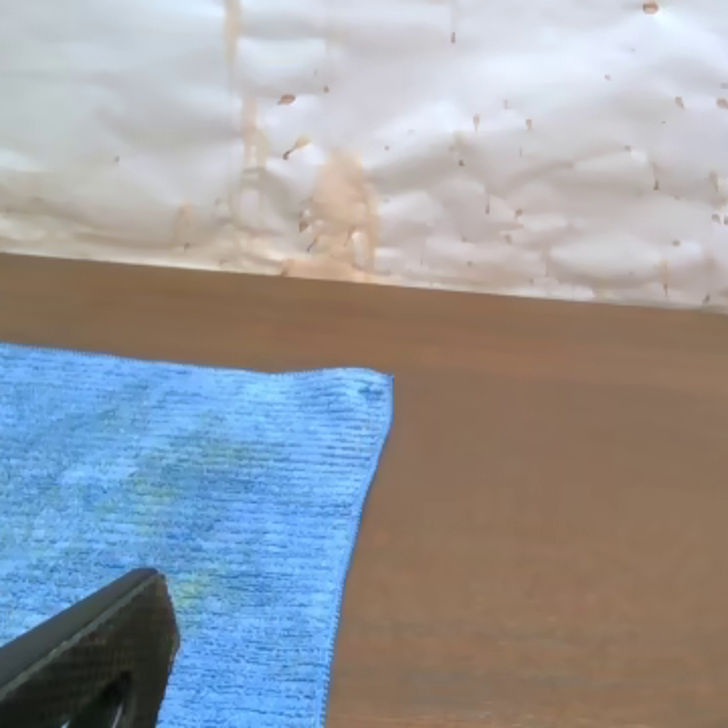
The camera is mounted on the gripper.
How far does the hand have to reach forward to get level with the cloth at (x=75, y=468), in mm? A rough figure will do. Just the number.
217
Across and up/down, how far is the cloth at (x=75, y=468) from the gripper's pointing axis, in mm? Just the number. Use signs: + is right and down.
(-222, 140)
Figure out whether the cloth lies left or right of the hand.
left
